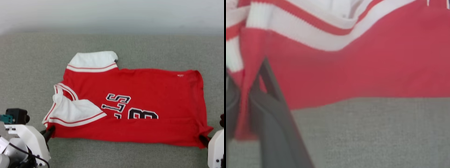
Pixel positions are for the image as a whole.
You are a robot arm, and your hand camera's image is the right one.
The z-distance from the camera to the spot at pixel (x=364, y=65) is 20 cm.
The camera sees the spot at pixel (x=388, y=78) at a depth of 21 cm.
The estimated depth of the spot at pixel (x=301, y=115) from the camera is 18 cm.
The real-world distance between the spot at pixel (x=329, y=105) and the spot at pixel (x=388, y=78) is approximately 5 cm.
In this image, the depth of the spot at pixel (x=438, y=43) is roughly 24 cm.
The z-distance from the camera to the spot at pixel (x=385, y=94) is 22 cm.
Going straight from the spot at pixel (x=385, y=94) to the spot at pixel (x=370, y=28) covers 5 cm.
In camera coordinates, the spot at pixel (x=370, y=28) has a depth of 19 cm.
